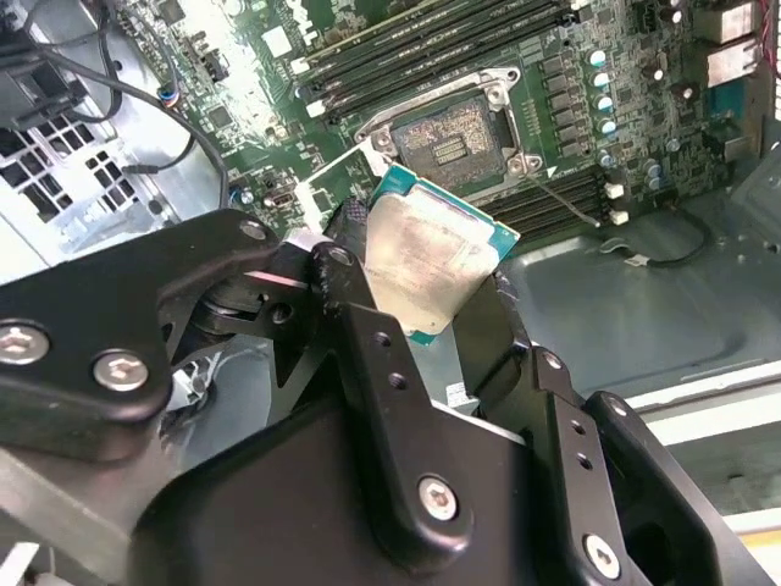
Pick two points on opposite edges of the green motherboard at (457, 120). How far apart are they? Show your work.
Real size ≈ 32.4 cm
Endpoints: (190, 120), (742, 120)
Size in the image = 742 - 190 = 552 px
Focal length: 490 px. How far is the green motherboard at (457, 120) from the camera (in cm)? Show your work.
Distance from the camera = focal length * real size / size in the image = 490 * 32.4 / 552 = 28.8 cm
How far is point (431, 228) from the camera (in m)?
0.141
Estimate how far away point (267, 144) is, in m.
0.301
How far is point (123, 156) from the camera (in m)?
0.318
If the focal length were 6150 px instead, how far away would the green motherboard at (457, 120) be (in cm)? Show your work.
Distance from the camera = focal length * real size / size in the image = 6150 * 32.4 / 552 = 361.0 cm
